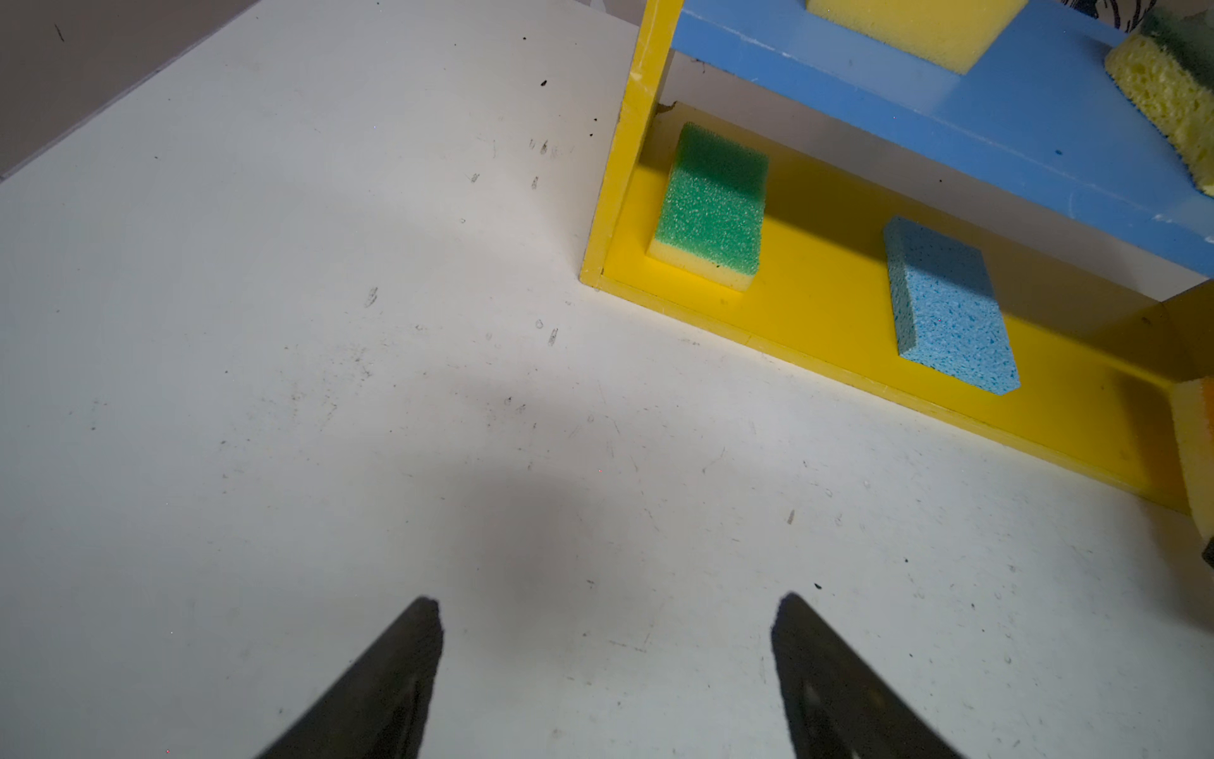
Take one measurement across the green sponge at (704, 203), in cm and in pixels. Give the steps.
Real span ≈ 6.7 cm
Opposite edges: (665, 193), (763, 219)
Span in the image = √((763 - 665)² + (219 - 193)²) = 101 px
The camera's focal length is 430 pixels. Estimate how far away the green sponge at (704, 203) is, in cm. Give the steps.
Distance = focal length · real span / span in the image = 430 · 6.7 / 101 = 28.5 cm
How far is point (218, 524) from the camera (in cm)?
17.2
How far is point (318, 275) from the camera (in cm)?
23.0
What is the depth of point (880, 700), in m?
0.066
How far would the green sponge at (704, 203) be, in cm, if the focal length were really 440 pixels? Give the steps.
Distance = focal length · real span / span in the image = 440 · 6.7 / 101 = 29.2 cm
